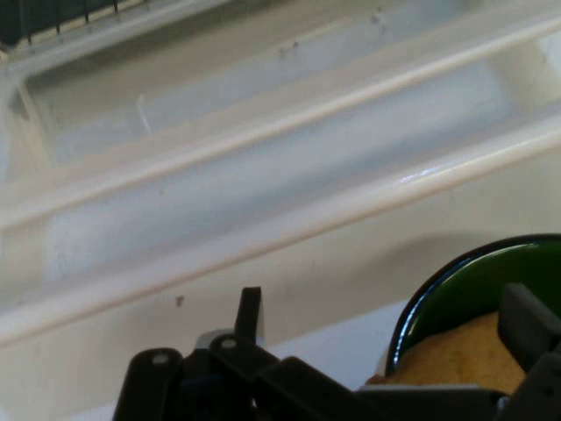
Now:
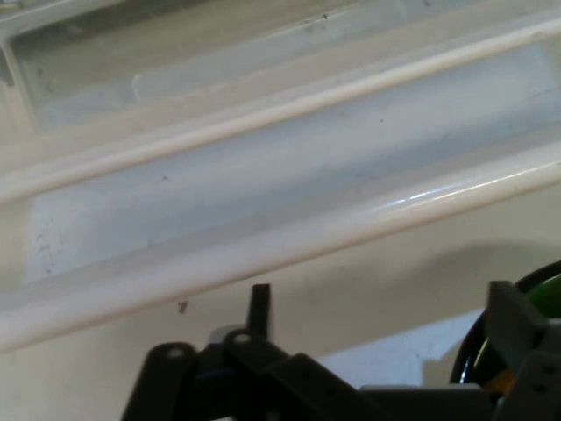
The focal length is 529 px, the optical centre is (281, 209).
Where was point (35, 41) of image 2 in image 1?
[46, 79]
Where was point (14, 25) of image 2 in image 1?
[28, 68]
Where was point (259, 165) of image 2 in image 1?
[242, 177]
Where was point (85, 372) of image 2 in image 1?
[99, 360]
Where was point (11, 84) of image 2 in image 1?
[27, 118]
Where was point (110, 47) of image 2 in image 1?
[111, 81]
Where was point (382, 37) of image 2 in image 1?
[346, 61]
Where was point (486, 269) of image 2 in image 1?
[435, 258]
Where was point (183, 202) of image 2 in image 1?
[178, 212]
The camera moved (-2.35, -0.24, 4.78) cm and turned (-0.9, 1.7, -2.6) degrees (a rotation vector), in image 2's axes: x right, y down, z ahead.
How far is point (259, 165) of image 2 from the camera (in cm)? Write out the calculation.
In image 1: (242, 177)
Lens distortion: small
Without the rotation = (242, 177) rotated by (0.9, -1.7, 2.6) degrees = (228, 166)
Shift in x = 228 - 259 = -31 px
Pixels from centre = 228 - 281 = -53 px
Depth = (focal length * move right - pixels from centre * move ahead) / shift = (529 * (-2.35) - (-53) * 4.78) / (-31) = (-1243.15 - (-253.34)) / (-31) = -989.81 / (-31) = 31.9 cm
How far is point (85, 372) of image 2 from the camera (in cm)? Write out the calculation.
In image 1: (99, 360)
Lens distortion: small
Without the rotation = (99, 360) rotated by (0.9, -1.7, 2.6) degrees = (76, 344)
Shift in y = 344 - 372 = -28 px
Pixels from centre = 344 - 209 = 135 px
Depth = (focal length * move down - pixels from centre * move ahead) / shift = (529 * (-0.24) - 135 * 4.78) / (-28) = (-126.96 - 645.3) / (-28) = -772.26 / (-28) = 27.6 cm
